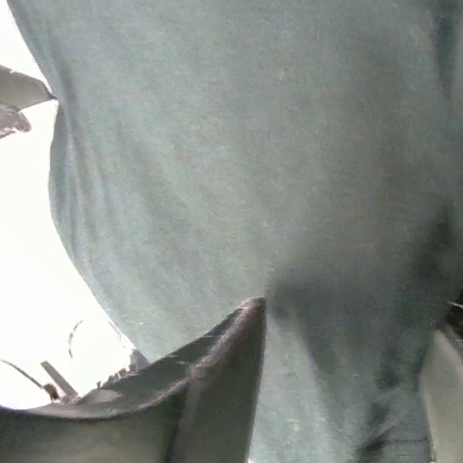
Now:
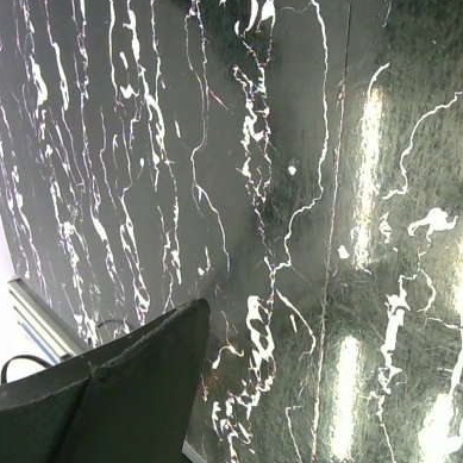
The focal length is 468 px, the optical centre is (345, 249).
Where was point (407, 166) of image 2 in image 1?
hidden
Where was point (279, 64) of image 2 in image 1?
hidden
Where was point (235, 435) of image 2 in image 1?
hidden
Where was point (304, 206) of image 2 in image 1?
hidden
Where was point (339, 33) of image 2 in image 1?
out of view
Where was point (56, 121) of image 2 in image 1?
out of view
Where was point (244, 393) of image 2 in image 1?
hidden
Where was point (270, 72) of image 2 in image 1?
hidden
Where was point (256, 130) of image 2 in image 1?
hidden
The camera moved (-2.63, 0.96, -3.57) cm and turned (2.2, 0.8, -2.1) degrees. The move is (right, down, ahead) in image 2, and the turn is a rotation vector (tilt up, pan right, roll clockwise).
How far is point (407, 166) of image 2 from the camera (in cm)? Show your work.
Match in image 1: hidden, so can't triangulate
Depth by eye ≈ 18.9 cm
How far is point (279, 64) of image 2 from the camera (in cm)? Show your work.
Match in image 1: hidden, so can't triangulate
Depth by eye ≈ 21.9 cm
